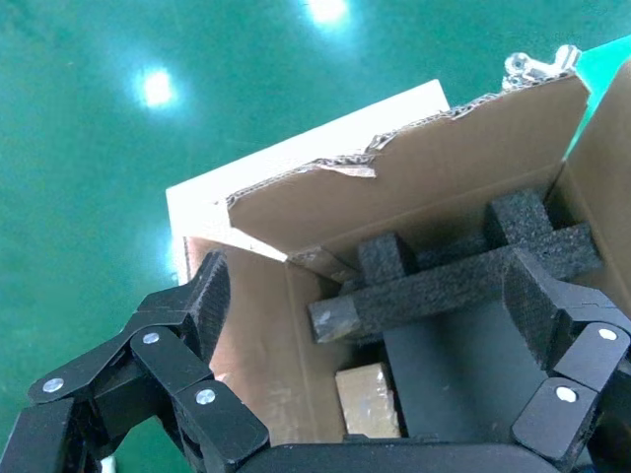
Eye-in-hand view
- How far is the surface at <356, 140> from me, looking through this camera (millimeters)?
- 483 mm
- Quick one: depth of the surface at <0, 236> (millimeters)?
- 635 mm
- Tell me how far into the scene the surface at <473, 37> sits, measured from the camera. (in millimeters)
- 462 mm
